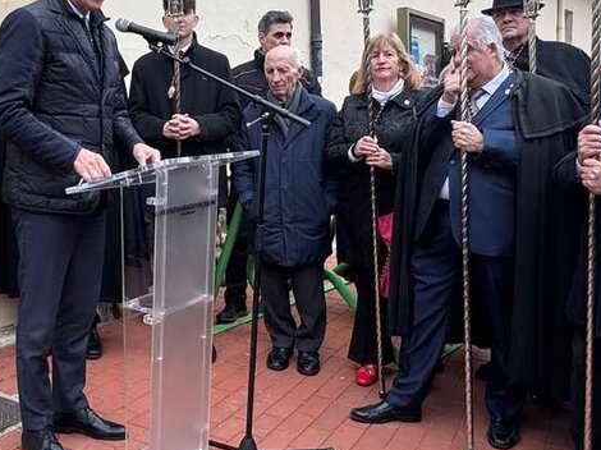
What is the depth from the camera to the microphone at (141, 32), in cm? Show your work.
Edge pixels: (113, 22), (175, 43)
Real span across the line of sight ≈ 26.3 cm
Span in pixels = √((175 − 113)² + (43 − 22)²) = 65 px
Focal length ≈ 700 px
Depth = focal length × real span / span in pixels = 700 × 26.3 / 65 = 283.2 cm
